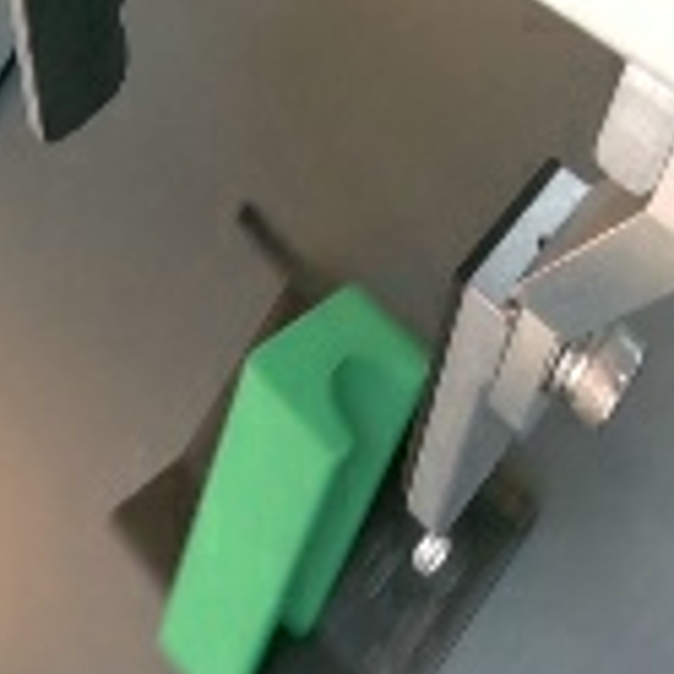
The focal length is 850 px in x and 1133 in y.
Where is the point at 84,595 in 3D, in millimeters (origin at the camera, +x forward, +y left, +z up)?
(359, 111, -86)

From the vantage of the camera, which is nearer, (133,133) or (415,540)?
(415,540)

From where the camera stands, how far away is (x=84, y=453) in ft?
1.210

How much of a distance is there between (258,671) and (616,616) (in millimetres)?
129

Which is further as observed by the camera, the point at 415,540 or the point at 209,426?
the point at 209,426

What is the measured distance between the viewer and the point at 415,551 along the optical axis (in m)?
0.326

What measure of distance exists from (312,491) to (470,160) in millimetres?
155

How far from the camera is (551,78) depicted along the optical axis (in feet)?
1.153

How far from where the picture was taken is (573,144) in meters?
0.346

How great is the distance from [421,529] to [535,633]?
0.049 meters

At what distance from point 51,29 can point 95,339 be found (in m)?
0.237

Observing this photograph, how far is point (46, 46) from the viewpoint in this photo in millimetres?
151

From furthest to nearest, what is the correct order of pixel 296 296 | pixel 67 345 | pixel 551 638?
pixel 67 345 > pixel 296 296 > pixel 551 638

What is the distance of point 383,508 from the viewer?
0.332 m

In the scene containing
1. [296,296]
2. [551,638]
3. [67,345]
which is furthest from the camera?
[67,345]

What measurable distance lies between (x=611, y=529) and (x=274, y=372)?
14.8 centimetres

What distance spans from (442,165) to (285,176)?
6.5cm

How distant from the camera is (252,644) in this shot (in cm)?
26.6

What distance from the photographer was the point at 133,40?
0.394 meters

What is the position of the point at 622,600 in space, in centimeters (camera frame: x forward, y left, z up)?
(31.7, -10.1, -7.1)

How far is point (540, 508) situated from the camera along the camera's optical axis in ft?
1.074

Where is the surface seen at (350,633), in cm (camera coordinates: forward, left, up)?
(32.7, -0.5, -8.6)

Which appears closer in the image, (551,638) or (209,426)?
(551,638)
